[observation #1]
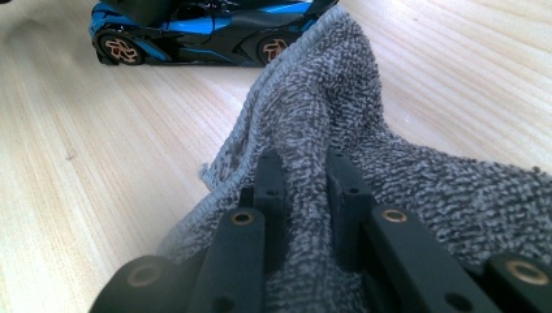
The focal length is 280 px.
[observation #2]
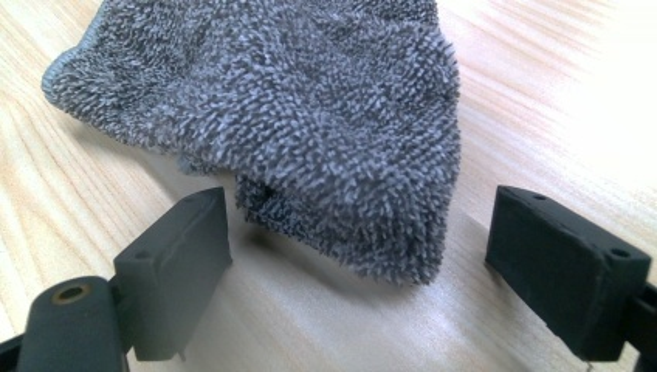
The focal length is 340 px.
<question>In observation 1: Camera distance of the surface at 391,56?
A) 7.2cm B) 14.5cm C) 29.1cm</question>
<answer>B</answer>
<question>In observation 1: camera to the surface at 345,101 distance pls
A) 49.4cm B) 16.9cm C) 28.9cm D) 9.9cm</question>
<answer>D</answer>
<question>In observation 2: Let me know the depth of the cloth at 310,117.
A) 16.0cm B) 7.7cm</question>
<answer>B</answer>
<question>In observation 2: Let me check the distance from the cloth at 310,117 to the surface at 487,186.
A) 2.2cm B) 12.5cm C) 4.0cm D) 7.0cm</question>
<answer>D</answer>
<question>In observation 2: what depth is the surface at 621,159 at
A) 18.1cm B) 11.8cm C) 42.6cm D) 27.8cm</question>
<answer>B</answer>
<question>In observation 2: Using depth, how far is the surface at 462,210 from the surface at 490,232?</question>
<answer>1.5cm</answer>
